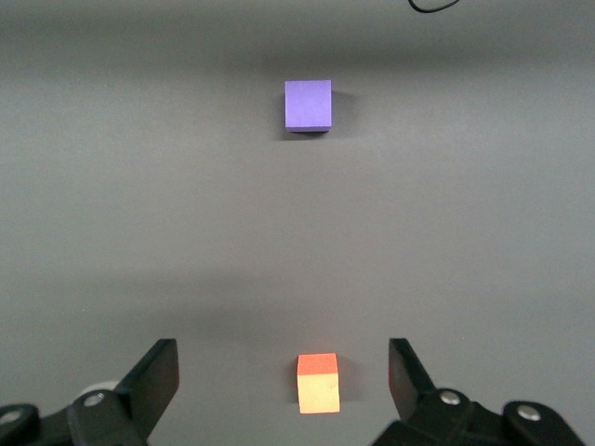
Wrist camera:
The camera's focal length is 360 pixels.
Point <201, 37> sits 20.5 inches from the camera.
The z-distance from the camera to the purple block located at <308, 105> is 18.7 inches.
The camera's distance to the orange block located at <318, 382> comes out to 20.7 inches.
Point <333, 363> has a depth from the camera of 21.7 inches.
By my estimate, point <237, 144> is 21.2 inches from the camera.
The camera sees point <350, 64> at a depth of 20.4 inches.
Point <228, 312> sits 22.7 inches from the camera.
